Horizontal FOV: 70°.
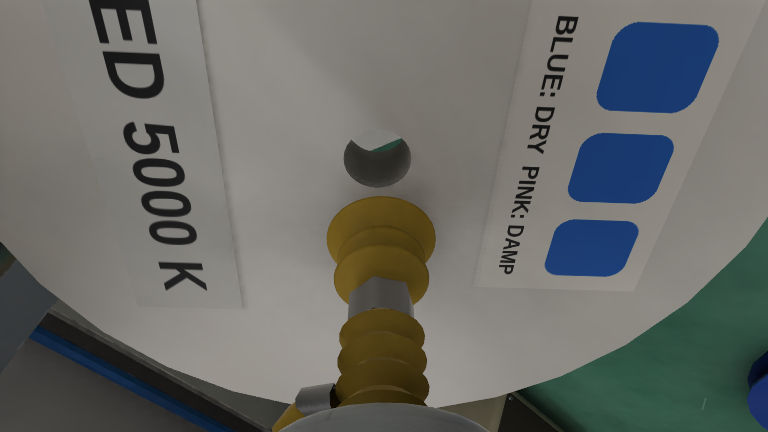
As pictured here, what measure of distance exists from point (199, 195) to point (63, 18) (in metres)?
0.04

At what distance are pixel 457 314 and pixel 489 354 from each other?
1.9 cm

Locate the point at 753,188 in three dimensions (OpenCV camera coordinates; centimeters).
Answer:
(7.9, -0.6, 11.8)

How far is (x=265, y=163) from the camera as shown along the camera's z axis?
113mm

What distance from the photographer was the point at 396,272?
4.33 inches

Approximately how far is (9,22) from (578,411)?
0.52 m

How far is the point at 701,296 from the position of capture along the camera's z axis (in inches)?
11.66

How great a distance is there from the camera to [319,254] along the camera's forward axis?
0.13 metres

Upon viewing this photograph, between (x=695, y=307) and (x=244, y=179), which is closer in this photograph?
(x=244, y=179)

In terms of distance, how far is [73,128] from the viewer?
10.8 cm

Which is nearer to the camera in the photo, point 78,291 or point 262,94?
point 262,94

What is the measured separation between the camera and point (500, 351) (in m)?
0.15

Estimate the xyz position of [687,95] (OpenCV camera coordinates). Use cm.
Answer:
(5.8, -2.3, 10.4)

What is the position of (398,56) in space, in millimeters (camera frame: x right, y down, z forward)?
(3, -29, 99)

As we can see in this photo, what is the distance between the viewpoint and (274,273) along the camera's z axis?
0.431 ft

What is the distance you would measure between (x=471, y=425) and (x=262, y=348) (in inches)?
3.51

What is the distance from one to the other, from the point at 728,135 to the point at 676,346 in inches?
11.09

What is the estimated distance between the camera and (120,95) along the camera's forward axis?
103mm

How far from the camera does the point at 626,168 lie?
0.11m

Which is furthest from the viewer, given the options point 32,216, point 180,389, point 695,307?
point 180,389

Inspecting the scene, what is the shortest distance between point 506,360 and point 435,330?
0.02 metres

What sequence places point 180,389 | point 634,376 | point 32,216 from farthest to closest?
point 180,389
point 634,376
point 32,216

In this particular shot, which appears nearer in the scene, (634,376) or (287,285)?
(287,285)
